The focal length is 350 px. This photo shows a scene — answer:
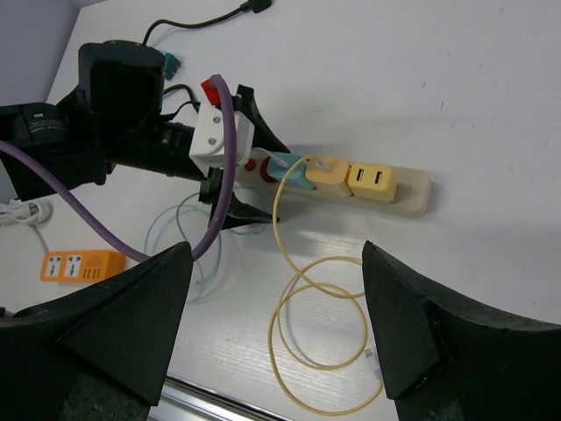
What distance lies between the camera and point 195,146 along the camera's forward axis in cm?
29.2

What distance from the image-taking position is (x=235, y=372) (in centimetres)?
41.2

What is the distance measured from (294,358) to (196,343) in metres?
0.140

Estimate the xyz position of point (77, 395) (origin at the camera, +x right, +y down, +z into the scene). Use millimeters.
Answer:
(-44, 39, 72)

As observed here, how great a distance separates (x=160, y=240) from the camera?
518mm

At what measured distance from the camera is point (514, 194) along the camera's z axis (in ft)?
1.119

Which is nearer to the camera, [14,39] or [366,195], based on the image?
[366,195]

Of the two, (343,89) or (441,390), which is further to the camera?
(343,89)

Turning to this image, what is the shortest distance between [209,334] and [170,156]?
23.4 cm

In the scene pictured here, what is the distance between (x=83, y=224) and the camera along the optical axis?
1.979ft

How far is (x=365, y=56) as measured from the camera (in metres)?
0.458

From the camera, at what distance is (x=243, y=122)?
0.294 meters

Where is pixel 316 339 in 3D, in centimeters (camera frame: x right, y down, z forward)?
(3.2, 14.6, 38.3)

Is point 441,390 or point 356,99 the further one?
point 356,99

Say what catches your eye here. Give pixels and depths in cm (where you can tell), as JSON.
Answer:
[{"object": "white bracket", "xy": [206, 132], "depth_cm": 29.1}, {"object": "thick purple cable", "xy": [230, 189]}]

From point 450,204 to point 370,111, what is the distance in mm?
153

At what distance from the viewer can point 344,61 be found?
47.0cm

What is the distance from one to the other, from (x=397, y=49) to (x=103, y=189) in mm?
526
